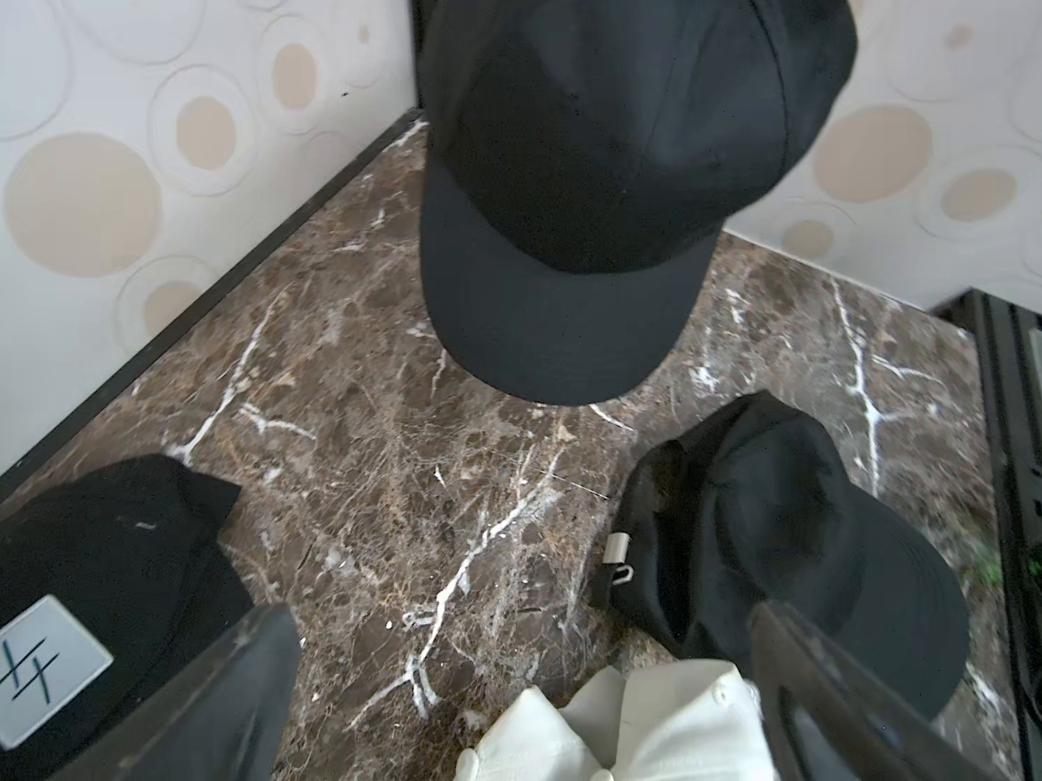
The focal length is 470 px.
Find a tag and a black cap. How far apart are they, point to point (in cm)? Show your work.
Tag: pixel (29, 668), depth: about 24.2 cm
Black cap: pixel (747, 520), depth: about 30.5 cm
Gap in the image plane: about 40.5 cm
Depth gap = 30.5 - 24.2 = 6.3 cm
Total distance = sqrt(gap in the image plane^2 + depth gap^2) = sqrt(40.5^2 + 6.3^2) = 41.0 cm
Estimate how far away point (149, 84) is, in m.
0.363
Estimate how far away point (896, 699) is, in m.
0.068
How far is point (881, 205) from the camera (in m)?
0.538
